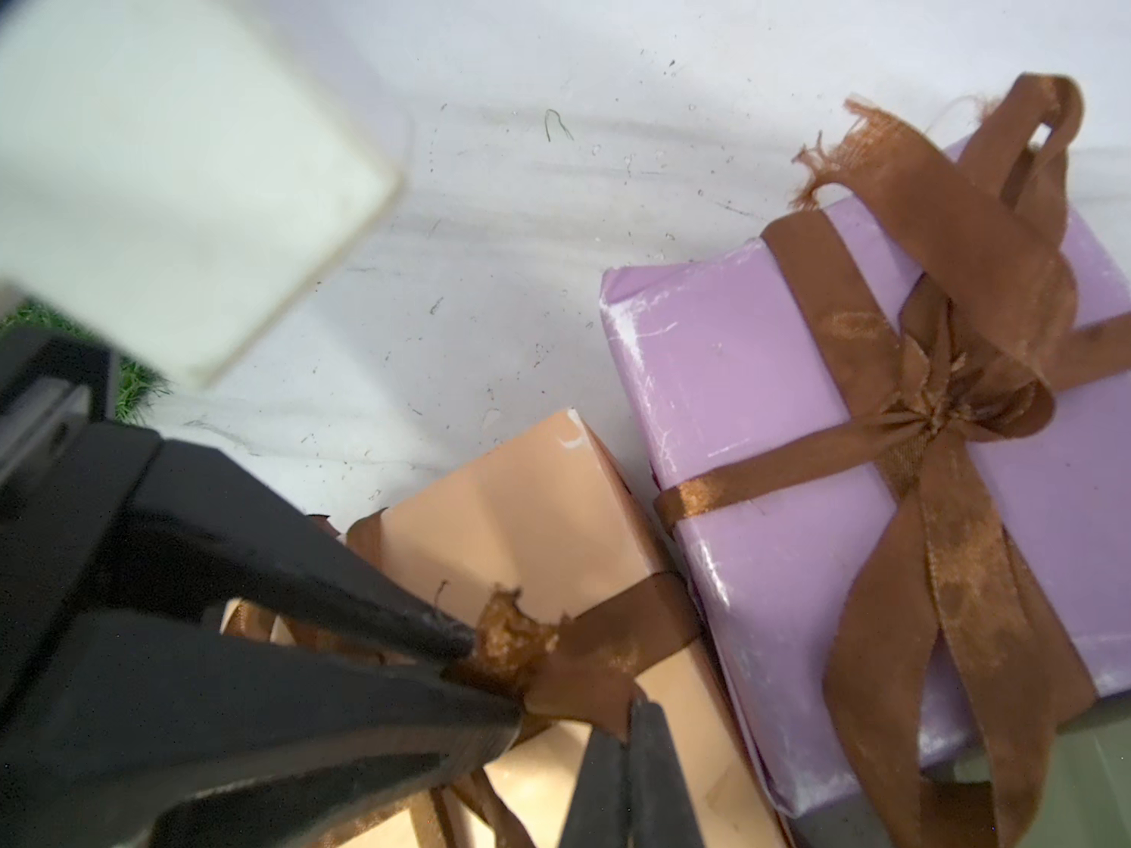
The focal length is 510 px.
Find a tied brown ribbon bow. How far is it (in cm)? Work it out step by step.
Location: (963, 380)
Endpoints: (830, 713), (1078, 90)
Size in the image = √((1078 - 830)² + (713 - 90)²) = 671 px
True size ≈ 16.2 cm
Distance = focal length × true size / size in the image = 510 × 16.2 / 671 = 12.3 cm
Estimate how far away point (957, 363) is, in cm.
12.5
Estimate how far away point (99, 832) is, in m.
0.058
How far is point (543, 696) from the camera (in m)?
0.105
